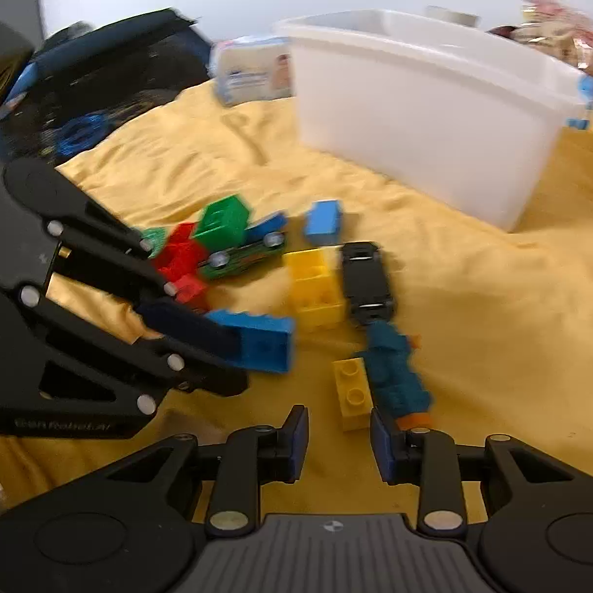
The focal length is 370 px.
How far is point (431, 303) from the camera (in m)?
0.230
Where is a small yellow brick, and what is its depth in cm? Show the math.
Position in the image: (353, 391)
Edges: (348, 359), (359, 429)
Apparent span = sqrt((359 - 348)^2 + (429 - 359)^2) = 71 px
True span: about 3.6 cm
Distance = focal length * true span / apparent span = 370 * 3.6 / 71 = 18.8 cm
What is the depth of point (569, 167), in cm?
34.6
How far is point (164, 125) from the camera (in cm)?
37.1
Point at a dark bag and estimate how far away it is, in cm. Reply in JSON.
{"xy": [98, 98], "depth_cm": 71.7}
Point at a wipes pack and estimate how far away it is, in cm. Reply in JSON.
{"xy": [250, 73], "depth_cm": 38.3}
